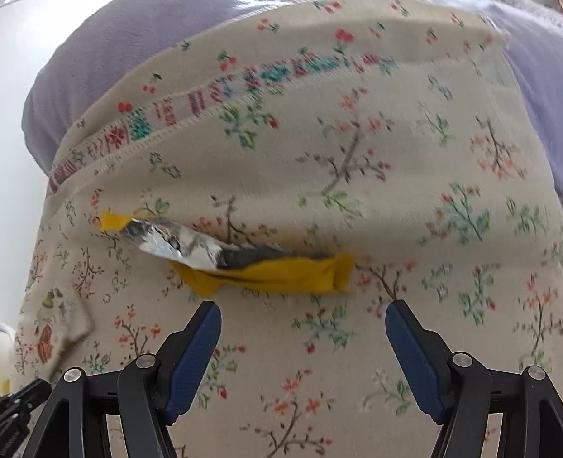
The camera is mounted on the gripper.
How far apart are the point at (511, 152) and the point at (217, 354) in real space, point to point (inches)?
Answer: 10.4 inches
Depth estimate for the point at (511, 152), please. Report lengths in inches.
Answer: 6.0 inches
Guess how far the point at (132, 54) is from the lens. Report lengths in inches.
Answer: 5.6 inches
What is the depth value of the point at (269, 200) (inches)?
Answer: 6.4 inches
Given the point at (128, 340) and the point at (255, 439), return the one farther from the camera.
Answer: the point at (128, 340)
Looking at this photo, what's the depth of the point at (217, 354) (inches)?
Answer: 7.1 inches
